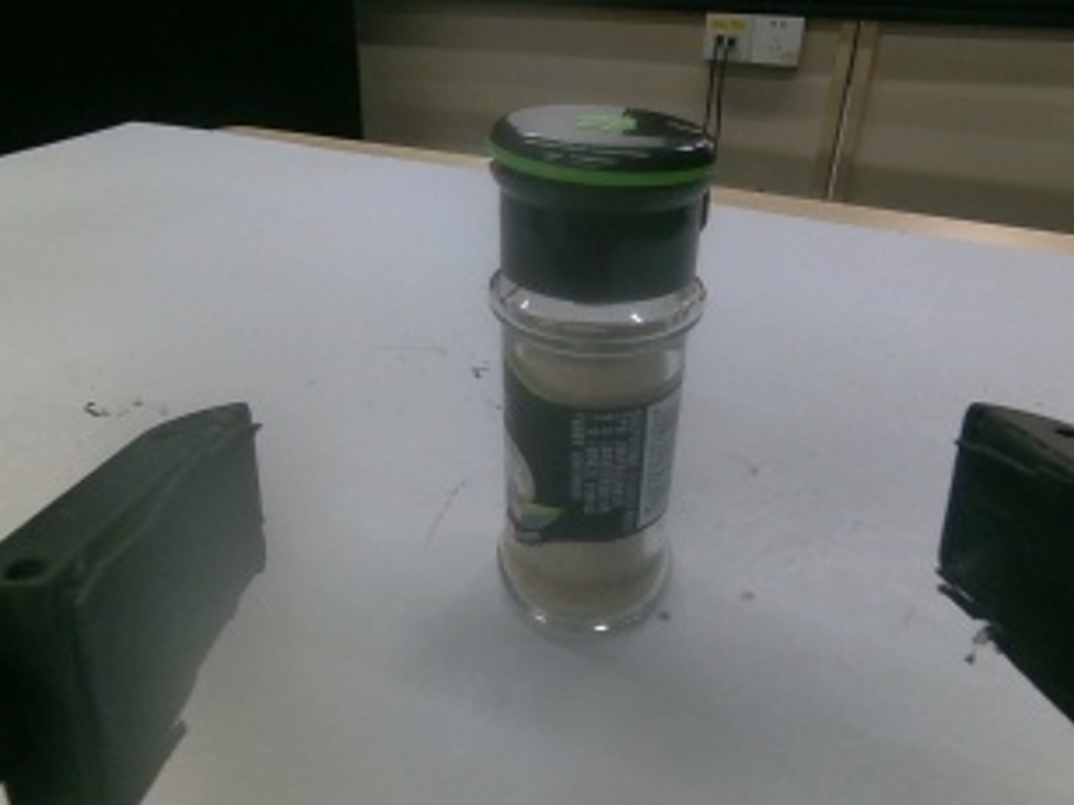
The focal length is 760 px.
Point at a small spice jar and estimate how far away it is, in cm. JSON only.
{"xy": [599, 166], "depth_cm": 12.2}
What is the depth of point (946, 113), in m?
1.30
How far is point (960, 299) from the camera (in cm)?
32.2
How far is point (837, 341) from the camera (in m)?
0.29
